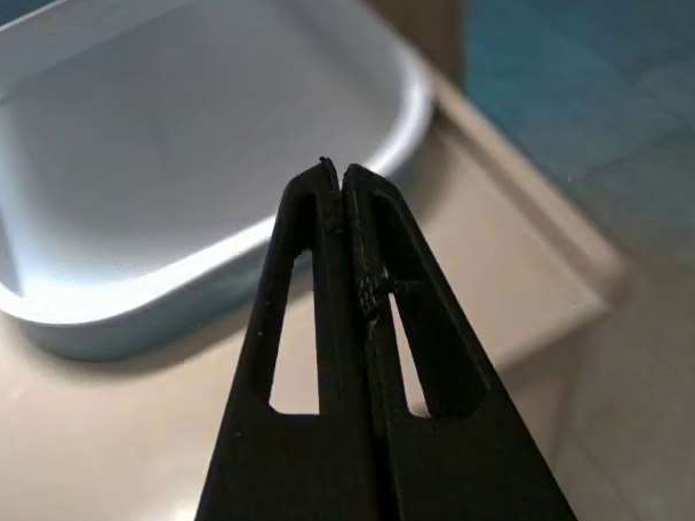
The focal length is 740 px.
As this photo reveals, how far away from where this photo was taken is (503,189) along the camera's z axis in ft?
1.71

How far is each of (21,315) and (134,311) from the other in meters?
0.07

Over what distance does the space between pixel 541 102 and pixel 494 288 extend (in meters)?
1.39

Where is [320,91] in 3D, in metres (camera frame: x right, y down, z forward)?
(-0.023, -0.136, 0.600)

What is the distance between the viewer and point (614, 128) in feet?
5.62

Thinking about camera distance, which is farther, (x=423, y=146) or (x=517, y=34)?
(x=517, y=34)

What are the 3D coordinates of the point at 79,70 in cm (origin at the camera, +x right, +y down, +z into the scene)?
(-24.1, -17.1, 64.6)

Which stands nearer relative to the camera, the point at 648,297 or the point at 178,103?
the point at 178,103

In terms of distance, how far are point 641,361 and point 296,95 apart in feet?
3.45

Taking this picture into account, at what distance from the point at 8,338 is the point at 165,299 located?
5.50 inches

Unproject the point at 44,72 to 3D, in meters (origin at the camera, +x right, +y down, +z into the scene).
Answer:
(-0.276, -0.170, 0.649)

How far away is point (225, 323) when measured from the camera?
0.49 meters

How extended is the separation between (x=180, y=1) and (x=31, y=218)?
0.852 feet

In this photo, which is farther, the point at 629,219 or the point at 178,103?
the point at 629,219

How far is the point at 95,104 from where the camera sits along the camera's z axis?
2.036 feet

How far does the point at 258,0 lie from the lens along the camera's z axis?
2.214 ft

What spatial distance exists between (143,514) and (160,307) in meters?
0.12

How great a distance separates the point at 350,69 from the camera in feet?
1.98

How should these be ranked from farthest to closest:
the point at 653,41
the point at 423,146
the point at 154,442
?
1. the point at 653,41
2. the point at 423,146
3. the point at 154,442

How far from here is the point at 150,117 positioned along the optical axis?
606 mm

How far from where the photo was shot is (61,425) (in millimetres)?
463

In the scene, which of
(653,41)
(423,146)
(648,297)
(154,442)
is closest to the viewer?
(154,442)

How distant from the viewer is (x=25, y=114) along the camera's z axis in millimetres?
621
